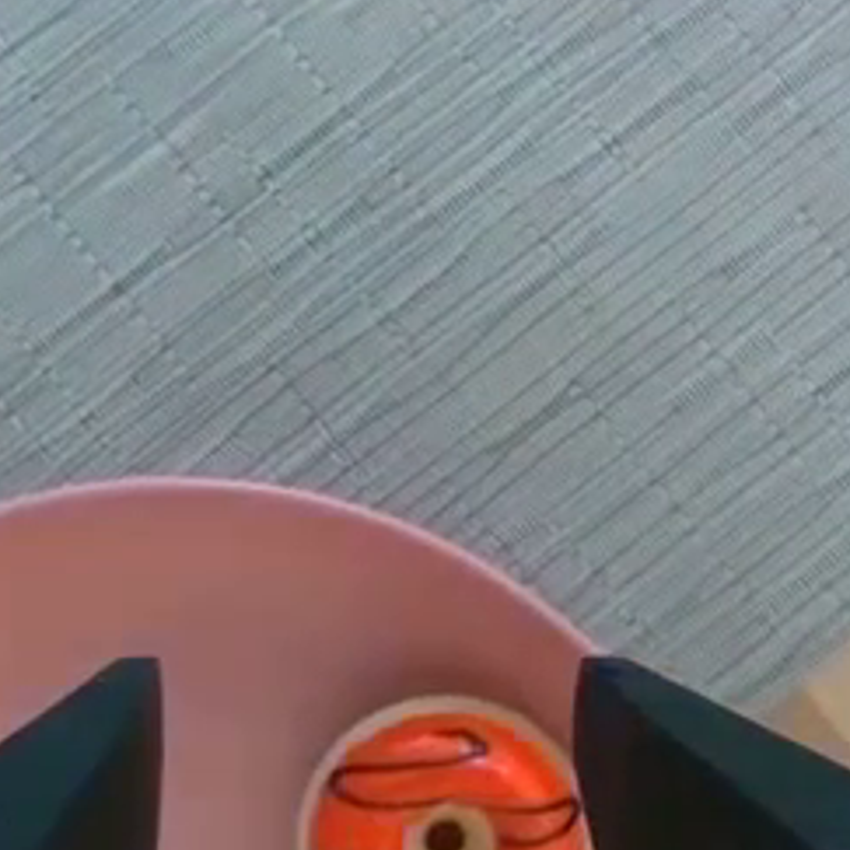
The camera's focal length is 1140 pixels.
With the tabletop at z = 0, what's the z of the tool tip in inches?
4.1 inches
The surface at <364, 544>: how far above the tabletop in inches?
1.0 inches
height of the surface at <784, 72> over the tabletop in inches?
0.0 inches
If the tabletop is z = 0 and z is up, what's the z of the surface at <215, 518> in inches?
1.0 inches
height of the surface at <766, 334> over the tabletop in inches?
0.0 inches
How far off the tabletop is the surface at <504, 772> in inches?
0.9 inches
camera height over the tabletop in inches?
8.4 inches
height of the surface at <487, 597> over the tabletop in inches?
1.0 inches
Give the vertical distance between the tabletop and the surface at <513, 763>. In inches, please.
0.9 inches
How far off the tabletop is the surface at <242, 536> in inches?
1.0 inches
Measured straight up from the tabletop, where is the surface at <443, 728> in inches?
0.8 inches
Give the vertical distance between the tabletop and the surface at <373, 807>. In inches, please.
0.8 inches
